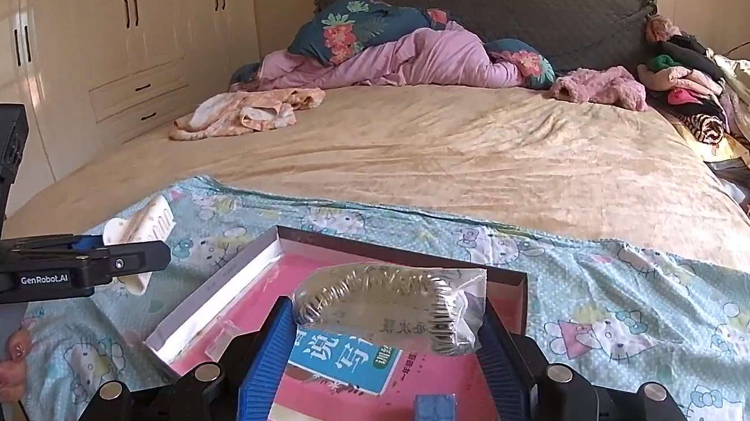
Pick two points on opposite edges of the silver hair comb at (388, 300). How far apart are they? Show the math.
Physical size ≈ 2.6 cm
Edges: (385, 346), (391, 263)
Size in pixels = √((391 - 385)² + (346 - 263)²) = 83 px
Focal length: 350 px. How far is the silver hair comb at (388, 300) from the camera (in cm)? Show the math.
Depth = focal length × physical size / size in pixels = 350 × 2.6 / 83 = 11.0 cm
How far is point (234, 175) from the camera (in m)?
0.668
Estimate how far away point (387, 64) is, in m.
1.414
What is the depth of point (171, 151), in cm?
88.9
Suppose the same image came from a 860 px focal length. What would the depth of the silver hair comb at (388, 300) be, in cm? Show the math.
Depth = focal length × physical size / size in pixels = 860 × 2.6 / 83 = 26.9 cm
